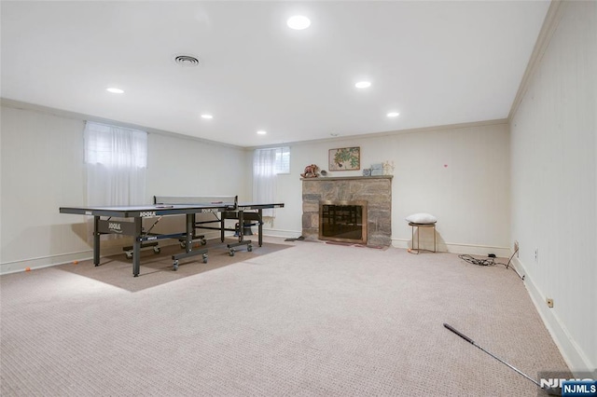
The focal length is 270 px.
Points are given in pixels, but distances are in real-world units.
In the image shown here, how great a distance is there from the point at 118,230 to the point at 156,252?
1330 mm

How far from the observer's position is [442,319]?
218 cm

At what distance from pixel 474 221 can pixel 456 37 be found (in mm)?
3506

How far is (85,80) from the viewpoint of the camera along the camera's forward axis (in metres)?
2.90

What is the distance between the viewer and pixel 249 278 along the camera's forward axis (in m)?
3.27

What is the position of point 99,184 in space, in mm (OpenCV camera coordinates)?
(-3158, -229, 4344)

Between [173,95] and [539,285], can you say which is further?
[173,95]

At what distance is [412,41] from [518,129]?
236cm

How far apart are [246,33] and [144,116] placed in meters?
2.98

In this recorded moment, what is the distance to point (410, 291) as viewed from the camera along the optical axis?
9.29ft

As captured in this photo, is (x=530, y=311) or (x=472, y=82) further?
(x=472, y=82)

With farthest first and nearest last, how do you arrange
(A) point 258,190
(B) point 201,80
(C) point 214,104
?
(A) point 258,190 → (C) point 214,104 → (B) point 201,80

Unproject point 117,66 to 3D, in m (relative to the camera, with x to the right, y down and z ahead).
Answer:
(-1.71, -1.25, 2.59)

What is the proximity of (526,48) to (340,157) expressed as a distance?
12.6 ft

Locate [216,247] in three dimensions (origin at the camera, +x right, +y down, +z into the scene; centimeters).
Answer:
(-144, 87, 484)

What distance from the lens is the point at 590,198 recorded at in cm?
132

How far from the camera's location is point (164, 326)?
2057 mm

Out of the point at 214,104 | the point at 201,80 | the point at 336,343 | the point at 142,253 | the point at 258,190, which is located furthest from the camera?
the point at 258,190

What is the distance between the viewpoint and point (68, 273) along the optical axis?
3.50m

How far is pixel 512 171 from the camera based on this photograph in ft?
13.3

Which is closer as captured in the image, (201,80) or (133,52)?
(133,52)

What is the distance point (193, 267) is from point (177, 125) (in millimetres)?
2624

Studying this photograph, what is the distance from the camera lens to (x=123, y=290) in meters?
2.86
